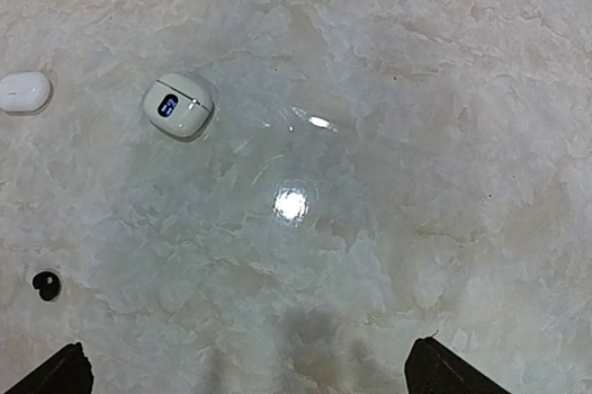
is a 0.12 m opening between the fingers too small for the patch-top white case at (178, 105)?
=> no
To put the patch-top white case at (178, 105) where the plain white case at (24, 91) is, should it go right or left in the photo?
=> left
